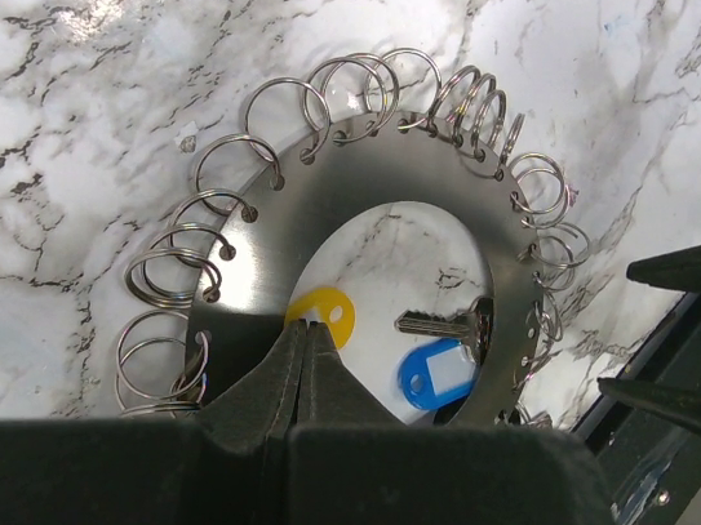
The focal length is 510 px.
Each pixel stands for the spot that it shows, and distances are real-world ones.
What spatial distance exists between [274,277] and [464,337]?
0.265ft

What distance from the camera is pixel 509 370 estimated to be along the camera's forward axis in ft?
0.660

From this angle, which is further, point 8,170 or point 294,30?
point 294,30

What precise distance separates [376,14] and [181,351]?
10.9 centimetres

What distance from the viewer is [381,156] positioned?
15.4 centimetres

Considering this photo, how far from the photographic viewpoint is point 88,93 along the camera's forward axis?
111mm

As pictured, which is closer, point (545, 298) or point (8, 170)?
point (8, 170)

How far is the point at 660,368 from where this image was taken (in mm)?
291

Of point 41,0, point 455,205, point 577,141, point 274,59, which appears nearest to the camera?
point 41,0

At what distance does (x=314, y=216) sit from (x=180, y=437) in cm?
11.5

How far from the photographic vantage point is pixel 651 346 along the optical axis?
28.4 centimetres

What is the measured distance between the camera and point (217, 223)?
0.133m

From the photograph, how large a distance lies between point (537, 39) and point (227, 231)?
0.129 m

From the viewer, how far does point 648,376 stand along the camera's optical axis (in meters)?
0.290

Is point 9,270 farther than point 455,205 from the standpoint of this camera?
No

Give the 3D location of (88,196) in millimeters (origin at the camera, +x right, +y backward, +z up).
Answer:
(-61, -115, 15)

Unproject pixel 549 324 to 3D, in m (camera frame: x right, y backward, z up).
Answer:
(0.085, -0.219, -0.027)

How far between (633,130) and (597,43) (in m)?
0.046

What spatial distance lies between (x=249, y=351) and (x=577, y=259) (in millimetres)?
151

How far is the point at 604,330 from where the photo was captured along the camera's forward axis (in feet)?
0.804

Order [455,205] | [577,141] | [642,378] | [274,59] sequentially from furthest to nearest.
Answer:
[642,378], [577,141], [455,205], [274,59]

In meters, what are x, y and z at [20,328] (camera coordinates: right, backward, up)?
(-0.077, -0.113, -0.015)

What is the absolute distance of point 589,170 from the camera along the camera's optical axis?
212 mm
